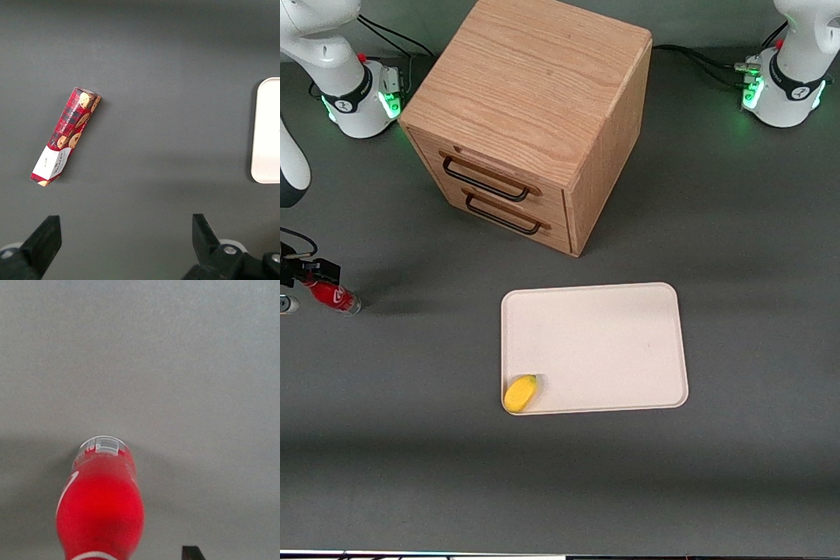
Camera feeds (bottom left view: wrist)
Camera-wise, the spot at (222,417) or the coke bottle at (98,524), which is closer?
The coke bottle at (98,524) is closer to the camera.
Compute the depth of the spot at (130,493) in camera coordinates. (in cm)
Its depth is about 17.0 cm.
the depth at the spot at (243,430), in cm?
The spot at (243,430) sits about 30.3 cm away.
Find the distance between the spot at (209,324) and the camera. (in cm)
The camera is 28.6 cm from the spot at (209,324).
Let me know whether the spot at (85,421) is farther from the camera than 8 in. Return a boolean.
True
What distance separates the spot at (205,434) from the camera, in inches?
The camera is 11.8 in from the spot at (205,434).
